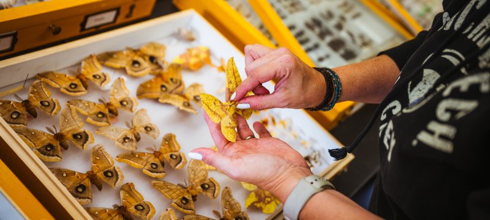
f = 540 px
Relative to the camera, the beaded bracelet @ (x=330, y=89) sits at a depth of 0.749 m.
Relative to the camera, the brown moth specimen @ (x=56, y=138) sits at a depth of 0.741 m.
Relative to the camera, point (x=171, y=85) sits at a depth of 0.901 m.
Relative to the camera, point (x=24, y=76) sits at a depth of 0.795 m.
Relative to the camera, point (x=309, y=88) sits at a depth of 0.719 m.
